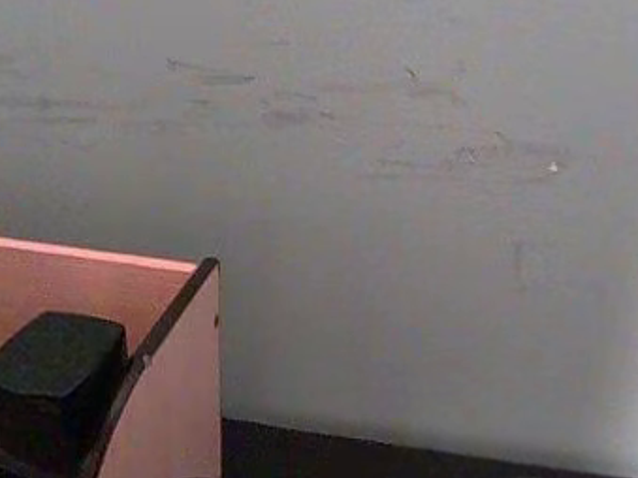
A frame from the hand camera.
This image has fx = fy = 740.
what is distance between the surface at (66, 271) and the surface at (172, 78)
I need it in cm. A rough figure will do. Digits only.

11

Estimate, in the real 3D scene, the distance from the surface at (471, 51) to the surface at (279, 132). I need it in cm. A rough figure will do. Digits only.

9

Straight-line distance, the surface at (465, 23) to the surface at (140, 409)? I need it in cm. A rough figure will do. Digits only.

20

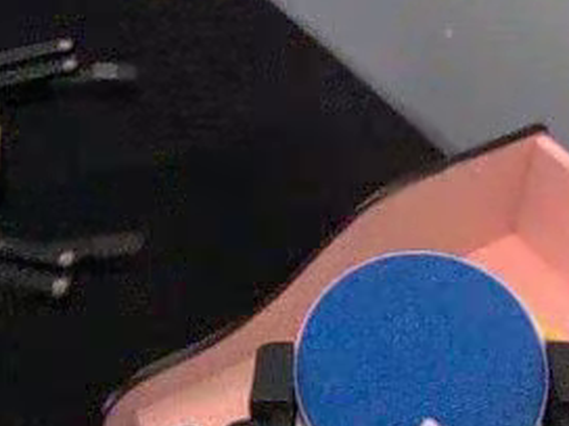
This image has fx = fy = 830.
what is distance between the surface at (300, 385) and the surface at (139, 397)
I need it in cm. A rough figure will do. Digits only.

15

Estimate, in the real 3D scene, the distance from the surface at (478, 176) to the surface at (478, 26). I need it in cm. A rough figure will do. Digits only.

18

Straight-line distance, the surface at (38, 140) to the surface at (260, 280)? I need it in cm. A rough figure will do. Digits only.

18

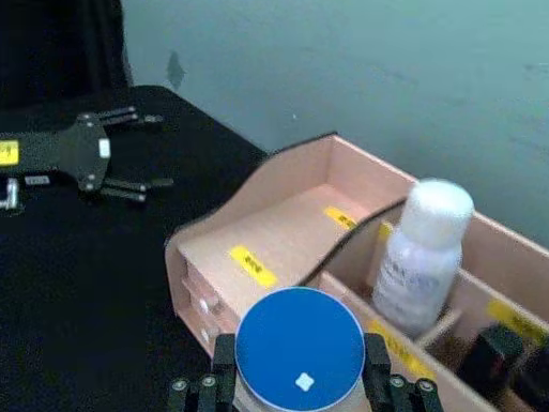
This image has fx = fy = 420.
what is distance between the surface at (172, 119) and the box at (262, 229)
I need it in cm. A rough figure will do. Digits only.

44

Estimate, in the real 3D scene, the distance from the surface at (305, 217) to the surface at (3, 271). I need it in cm. A rough figure will do. Digits only.

31

Straight-line distance, the surface at (0, 76) to the blue lid at (301, 349)? I need it in cm. A rough figure will do. Digits only.

92

